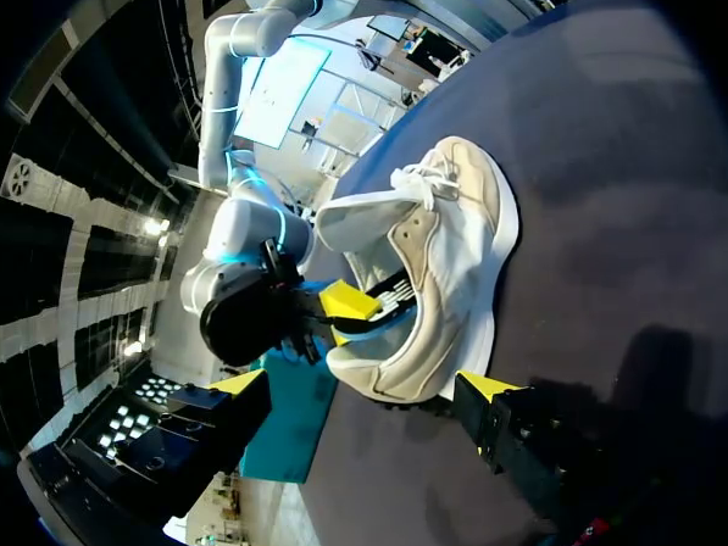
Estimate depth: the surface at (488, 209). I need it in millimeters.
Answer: 199 millimeters
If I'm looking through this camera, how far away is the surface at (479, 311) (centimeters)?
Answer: 19.3 centimeters
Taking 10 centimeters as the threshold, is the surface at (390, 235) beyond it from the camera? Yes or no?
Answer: yes
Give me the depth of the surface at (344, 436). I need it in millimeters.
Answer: 349 millimeters
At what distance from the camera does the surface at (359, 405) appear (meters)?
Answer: 0.349 meters
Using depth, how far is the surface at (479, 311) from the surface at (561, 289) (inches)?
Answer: 2.8 inches
